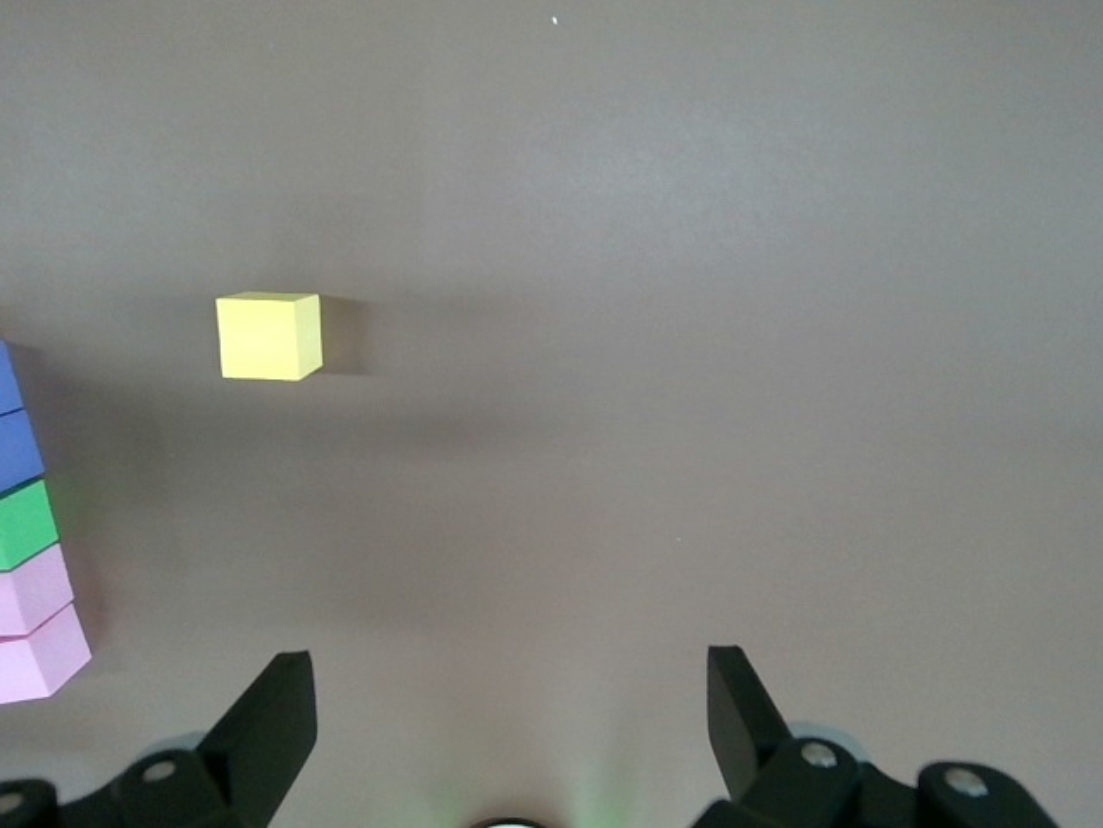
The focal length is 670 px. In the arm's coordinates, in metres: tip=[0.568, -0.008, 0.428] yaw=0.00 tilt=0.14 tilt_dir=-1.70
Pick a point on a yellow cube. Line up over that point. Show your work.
Yellow cube: pixel (269, 332)
Where the gripper would land: (545, 362)
Offset right in the picture: about -0.211 m
Offset up in the picture: about 0.038 m
Picture right, in the arm's axes = (cos(yaw), sin(yaw)) = (cos(0.00), sin(0.00)) = (1.000, 0.000)
Picture up, in the arm's axes = (-sin(yaw), cos(yaw)) = (0.000, 1.000)
Move = offset right * picture right + offset up * picture up = -0.211 * (1.000, 0.000) + 0.038 * (0.000, 1.000) = (-0.211, 0.038) m
Goal = tip + move = (0.568, -0.008) + (-0.211, 0.038) = (0.357, 0.030) m
Length of the move = sqrt((-0.211)^2 + 0.038^2) = 0.214 m
Lined up before the move (within 0.02 m)? 0.214 >= 0.02, so no
